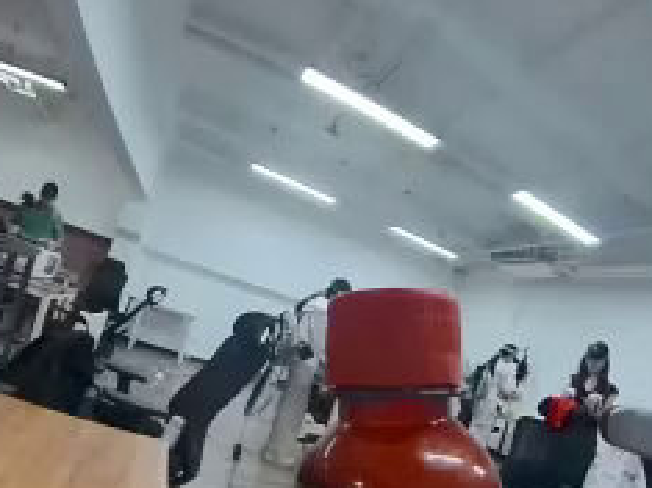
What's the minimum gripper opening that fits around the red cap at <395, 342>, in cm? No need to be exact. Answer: 3
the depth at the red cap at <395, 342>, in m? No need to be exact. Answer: 0.10
